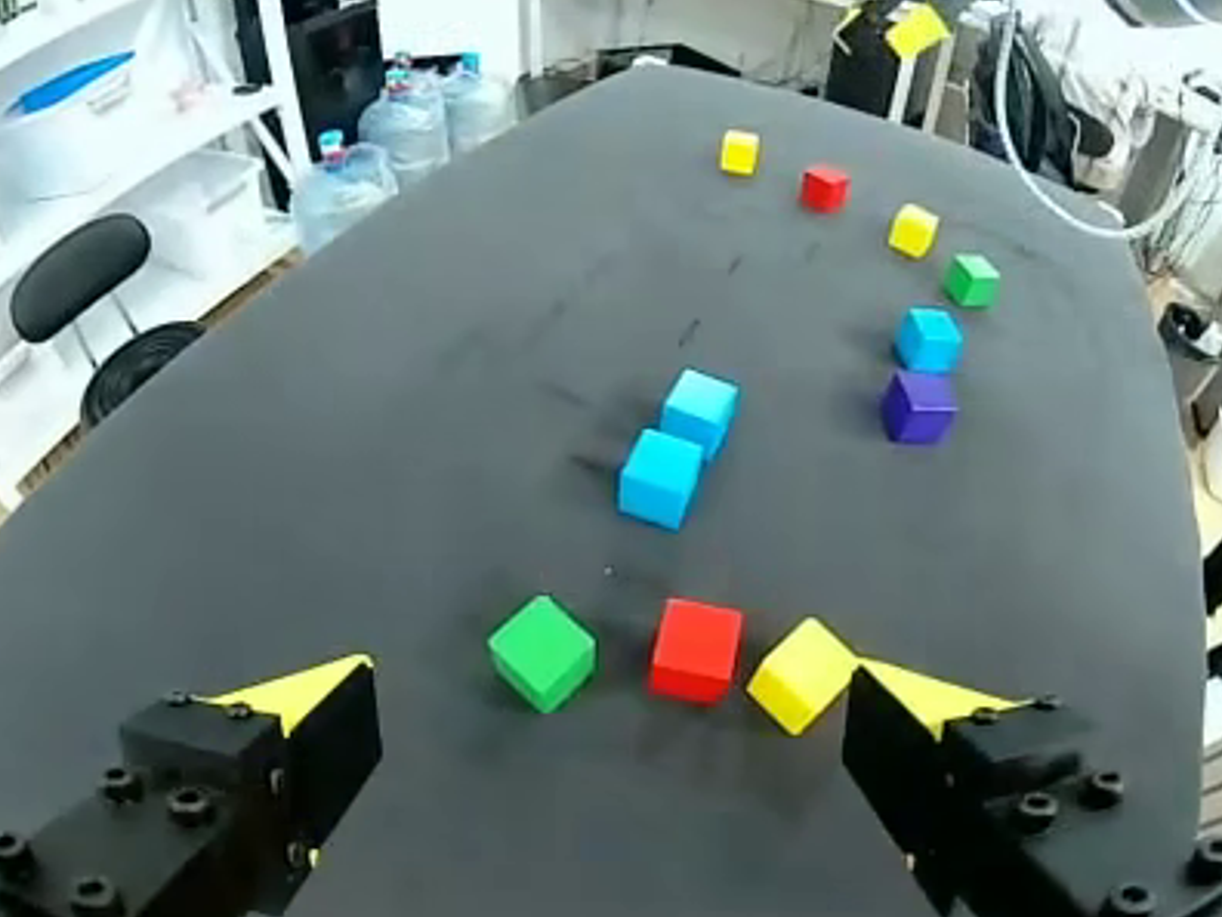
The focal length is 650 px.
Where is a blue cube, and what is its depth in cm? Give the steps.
Position in the image: (658, 477)
Opposite edges: (644, 521), (672, 436)
Size in pixels = √((672 - 644)² + (521 - 436)²) = 89 px
Real size ≈ 4.2 cm
Distance = focal length × real size / size in pixels = 650 × 4.2 / 89 = 30.7 cm
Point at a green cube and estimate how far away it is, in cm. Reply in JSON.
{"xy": [541, 649], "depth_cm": 23.3}
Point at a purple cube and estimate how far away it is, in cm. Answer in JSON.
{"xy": [921, 402], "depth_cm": 32.5}
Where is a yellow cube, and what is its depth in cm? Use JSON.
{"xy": [803, 677], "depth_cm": 22.4}
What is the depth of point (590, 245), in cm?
47.1
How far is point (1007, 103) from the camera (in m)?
1.029
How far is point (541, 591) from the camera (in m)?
0.282
